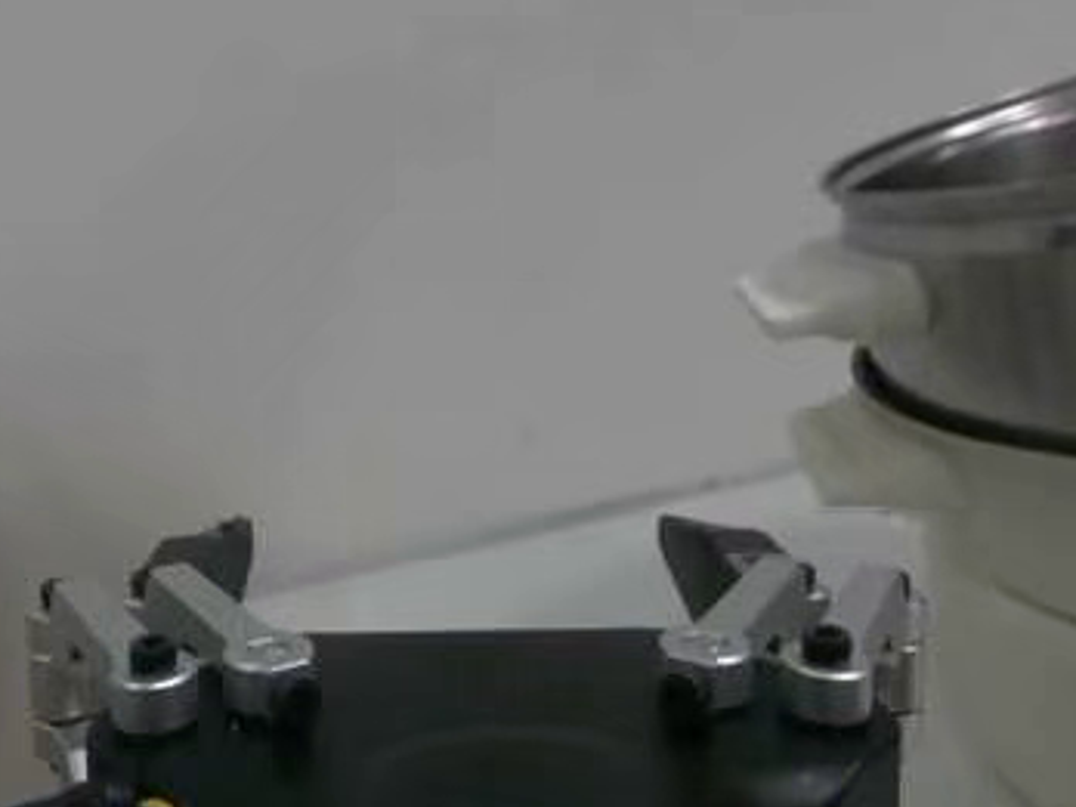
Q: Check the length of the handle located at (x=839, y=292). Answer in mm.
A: 60 millimeters
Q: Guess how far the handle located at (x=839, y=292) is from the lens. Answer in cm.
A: 31.0 centimeters
